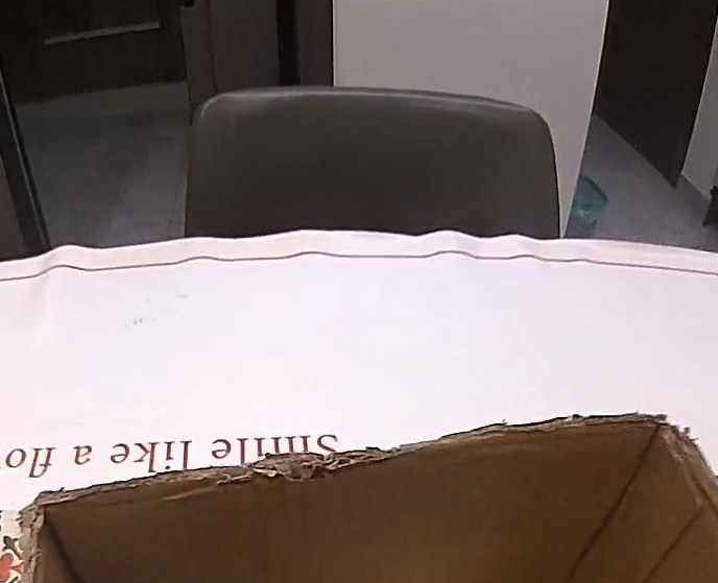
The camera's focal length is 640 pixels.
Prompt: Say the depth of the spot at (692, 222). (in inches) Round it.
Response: 99 in

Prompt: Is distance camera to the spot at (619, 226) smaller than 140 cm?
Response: no

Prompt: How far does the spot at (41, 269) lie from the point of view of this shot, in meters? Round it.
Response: 0.55 m

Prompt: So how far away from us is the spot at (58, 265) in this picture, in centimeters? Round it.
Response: 55 cm

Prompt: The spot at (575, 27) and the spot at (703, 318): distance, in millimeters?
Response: 967 mm

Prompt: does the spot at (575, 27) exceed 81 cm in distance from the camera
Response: yes

